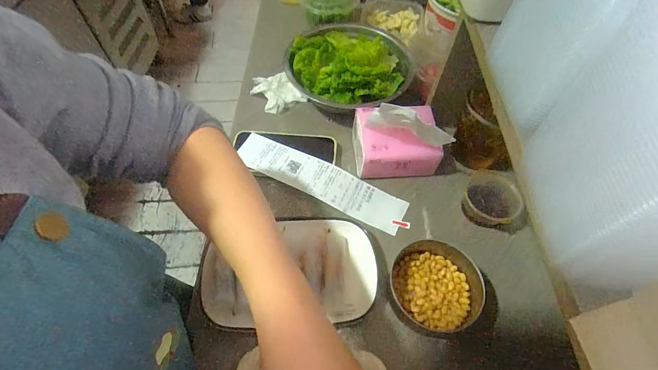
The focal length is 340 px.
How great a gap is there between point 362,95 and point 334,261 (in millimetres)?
250

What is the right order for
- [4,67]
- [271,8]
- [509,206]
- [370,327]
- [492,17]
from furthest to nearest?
[271,8] > [509,206] > [370,327] > [492,17] > [4,67]

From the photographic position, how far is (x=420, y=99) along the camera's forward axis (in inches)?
20.43

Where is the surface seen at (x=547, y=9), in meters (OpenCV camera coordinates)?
(0.178, -0.143, 0.278)

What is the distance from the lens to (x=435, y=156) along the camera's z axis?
1.489 ft

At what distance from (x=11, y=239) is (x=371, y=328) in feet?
1.065

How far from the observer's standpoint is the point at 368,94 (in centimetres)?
50.7

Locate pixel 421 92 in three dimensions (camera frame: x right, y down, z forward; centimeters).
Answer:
(14.0, -14.1, 51.9)

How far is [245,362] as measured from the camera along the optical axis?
1.084 ft

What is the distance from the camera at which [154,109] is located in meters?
0.283

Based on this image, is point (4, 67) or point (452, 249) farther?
point (452, 249)

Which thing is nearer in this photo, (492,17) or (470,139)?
(492,17)

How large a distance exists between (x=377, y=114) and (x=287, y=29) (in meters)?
0.461

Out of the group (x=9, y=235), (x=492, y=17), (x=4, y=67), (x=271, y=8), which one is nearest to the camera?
(x=9, y=235)

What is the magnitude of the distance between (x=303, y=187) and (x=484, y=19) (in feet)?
0.923

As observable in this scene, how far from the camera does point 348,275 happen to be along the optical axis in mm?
398

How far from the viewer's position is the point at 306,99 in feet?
1.804

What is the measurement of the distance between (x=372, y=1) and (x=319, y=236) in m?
0.476

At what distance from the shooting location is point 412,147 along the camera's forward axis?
0.448 m

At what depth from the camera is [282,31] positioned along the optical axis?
77.9 cm

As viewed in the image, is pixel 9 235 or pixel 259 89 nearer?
pixel 9 235

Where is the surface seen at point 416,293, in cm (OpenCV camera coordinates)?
(10.1, 12.5, 39.3)

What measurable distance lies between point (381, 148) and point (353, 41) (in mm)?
219
